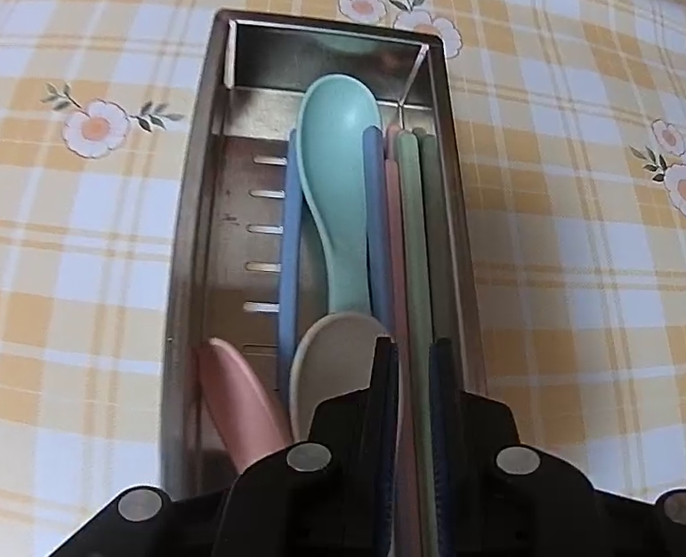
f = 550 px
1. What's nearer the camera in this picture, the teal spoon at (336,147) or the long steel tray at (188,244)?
The long steel tray
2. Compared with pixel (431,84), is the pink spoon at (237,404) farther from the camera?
No
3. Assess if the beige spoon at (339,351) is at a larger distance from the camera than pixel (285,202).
No
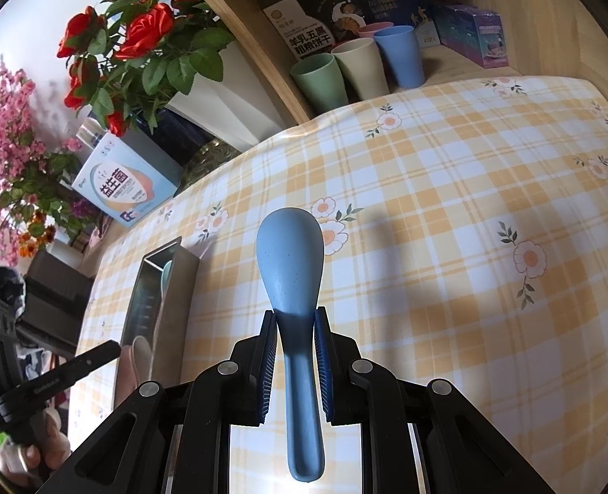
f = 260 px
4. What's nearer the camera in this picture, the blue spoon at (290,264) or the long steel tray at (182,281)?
The blue spoon
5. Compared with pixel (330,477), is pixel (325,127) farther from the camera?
Yes
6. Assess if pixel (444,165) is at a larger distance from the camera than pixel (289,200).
No
